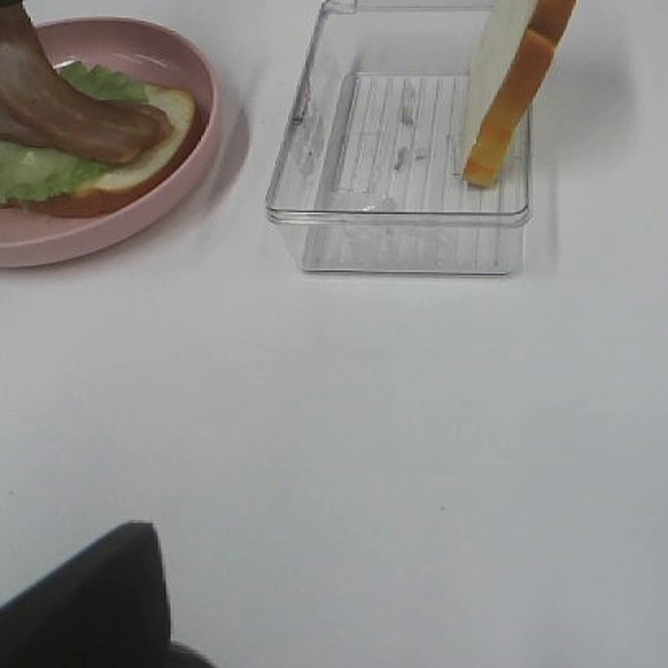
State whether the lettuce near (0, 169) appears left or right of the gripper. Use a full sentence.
To grasp the lettuce near (0, 169), the jaws have to slide left.

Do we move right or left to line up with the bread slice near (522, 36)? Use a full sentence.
Relative to the gripper, the bread slice near (522, 36) is on the right.

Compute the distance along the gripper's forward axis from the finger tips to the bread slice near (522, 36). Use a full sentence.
The bread slice near (522, 36) lies ahead of the gripper tips, along the gripper axis, by 0.310 meters.

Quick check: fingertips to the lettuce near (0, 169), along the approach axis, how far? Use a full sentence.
Projected onto the approach axis, the distance from the fingertips to the lettuce near (0, 169) comes to 0.356 meters.

